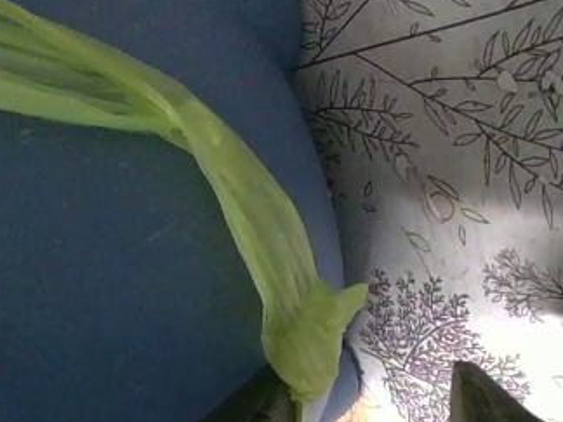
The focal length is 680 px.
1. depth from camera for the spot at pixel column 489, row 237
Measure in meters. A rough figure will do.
0.15
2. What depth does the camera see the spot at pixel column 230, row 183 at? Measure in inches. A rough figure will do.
5
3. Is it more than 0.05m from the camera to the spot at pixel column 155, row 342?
yes
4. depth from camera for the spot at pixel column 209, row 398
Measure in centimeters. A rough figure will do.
13
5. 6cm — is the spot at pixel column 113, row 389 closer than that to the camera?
no
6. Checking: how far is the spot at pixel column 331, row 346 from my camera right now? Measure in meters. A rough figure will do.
0.14
